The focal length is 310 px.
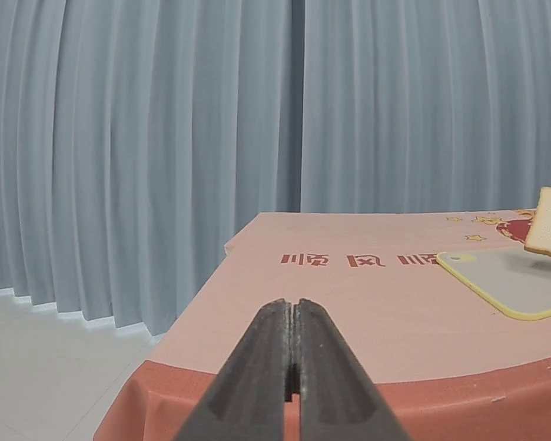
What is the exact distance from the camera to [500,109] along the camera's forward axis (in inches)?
41.92

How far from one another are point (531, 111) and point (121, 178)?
6.138 ft

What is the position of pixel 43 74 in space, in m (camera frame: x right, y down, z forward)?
(-1.225, -0.694, 1.232)

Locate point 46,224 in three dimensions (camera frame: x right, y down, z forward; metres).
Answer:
(-1.216, 0.073, 1.422)

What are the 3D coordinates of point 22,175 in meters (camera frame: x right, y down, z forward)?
(-1.367, -0.175, 1.355)

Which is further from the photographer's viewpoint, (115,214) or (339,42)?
(115,214)

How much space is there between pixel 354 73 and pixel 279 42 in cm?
32.8

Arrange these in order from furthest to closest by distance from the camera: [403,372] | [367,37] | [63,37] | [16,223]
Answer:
1. [16,223]
2. [63,37]
3. [367,37]
4. [403,372]

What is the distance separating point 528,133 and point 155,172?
5.407ft

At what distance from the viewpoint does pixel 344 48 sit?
1.080 meters

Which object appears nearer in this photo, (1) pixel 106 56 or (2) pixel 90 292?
(1) pixel 106 56

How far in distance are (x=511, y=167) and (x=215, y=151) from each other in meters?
1.291

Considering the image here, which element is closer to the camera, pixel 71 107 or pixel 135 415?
pixel 135 415

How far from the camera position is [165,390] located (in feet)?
0.645

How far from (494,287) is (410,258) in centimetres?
13.6

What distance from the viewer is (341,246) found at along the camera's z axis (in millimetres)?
490

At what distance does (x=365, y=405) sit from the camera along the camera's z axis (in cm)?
5.7

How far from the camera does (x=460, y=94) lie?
1.063 metres

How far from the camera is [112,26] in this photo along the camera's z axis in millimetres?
1146

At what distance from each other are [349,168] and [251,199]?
414mm

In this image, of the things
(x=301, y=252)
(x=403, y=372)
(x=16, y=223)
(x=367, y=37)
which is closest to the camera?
(x=403, y=372)

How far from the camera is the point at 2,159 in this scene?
135.9 centimetres

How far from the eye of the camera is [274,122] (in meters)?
1.135
